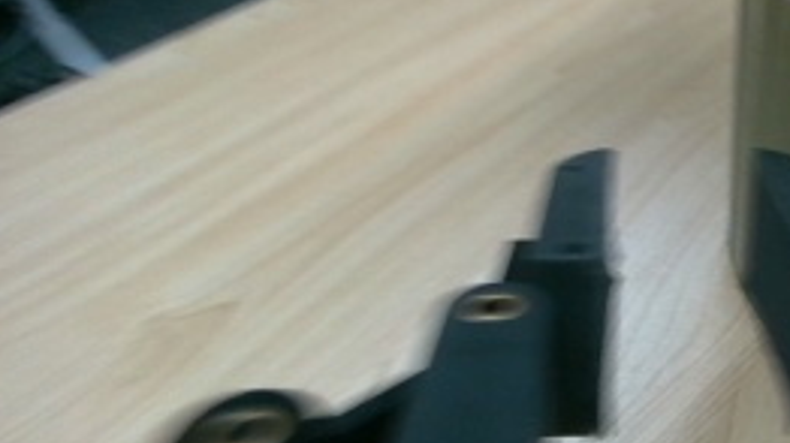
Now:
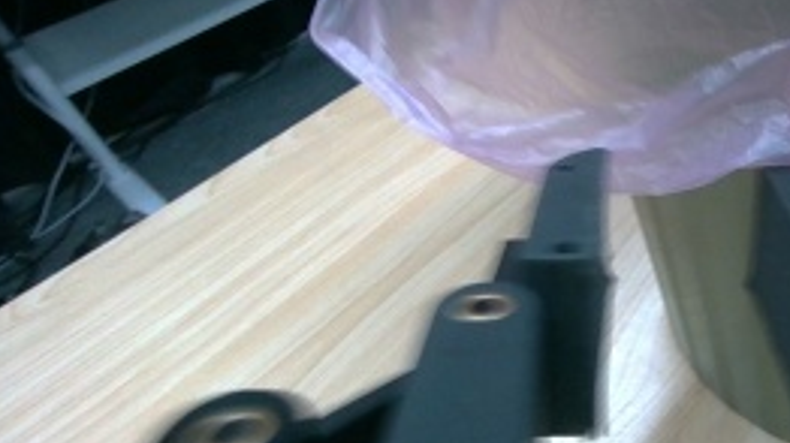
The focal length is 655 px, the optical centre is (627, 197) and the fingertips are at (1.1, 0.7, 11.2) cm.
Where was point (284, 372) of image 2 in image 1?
[271, 270]
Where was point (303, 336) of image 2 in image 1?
[293, 230]
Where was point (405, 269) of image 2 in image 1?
[417, 170]
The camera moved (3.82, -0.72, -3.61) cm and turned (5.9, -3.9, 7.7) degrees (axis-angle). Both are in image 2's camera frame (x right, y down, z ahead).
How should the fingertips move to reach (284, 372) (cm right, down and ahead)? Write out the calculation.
Same point in image 1: (271, 270)
Lens distortion: small
Corrected for the turn = (271, 270) rotated by (-5.9, 3.9, -7.7) degrees = (337, 379)
Disparity in x = 337 - 284 = 53 px
Pixels from centre = 337 - 627 = -290 px
Depth = (focal length * move right - pixels from centre * move ahead) / disparity = (655 * 3.82 - (-290) * (-3.61)) / 53 = (2502.1 - 1046.9) / 53 = 1455.2 / 53 = 27.5 cm
Right of the camera = (x - centre x) * depth / focal length = (284 - 627) * 27.5 / 655 = -14.4 cm
Down from the camera = (y - centre y) * depth / focal length = (372 - 197) * 27.5 / 655 = 7.3 cm
Offset = (right, down, depth) - fingertips = (-14.4, 7.3, 27.5) - (1.1, 0.7, 11.2) = (-15.5, 6.6, 16.3) cm
Between the fingers? no
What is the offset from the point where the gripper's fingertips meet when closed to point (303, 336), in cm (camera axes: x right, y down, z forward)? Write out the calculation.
Same point in image 1: (293, 230)
Lens distortion: small
Corrected for the turn = (293, 230) rotated by (-5.9, 3.9, -7.7) degrees = (355, 337)
Disparity in x = 355 - 303 = 52 px
Pixels from centre = 355 - 627 = -272 px
Depth = (focal length * move right - pixels from centre * move ahead) / disparity = (655 * 3.82 - (-272) * (-3.61)) / 52 = (2502.1 - 981.92) / 52 = 1520.18 / 52 = 29.2 cm
Right of the camera ~ -14.6 cm
Down from the camera ~ 6.2 cm
Offset = (right, down, depth) - fingertips = (-14.6, 6.2, 29.2) - (1.1, 0.7, 11.2) = (-15.7, 5.5, 18.0) cm
Between the fingers? no
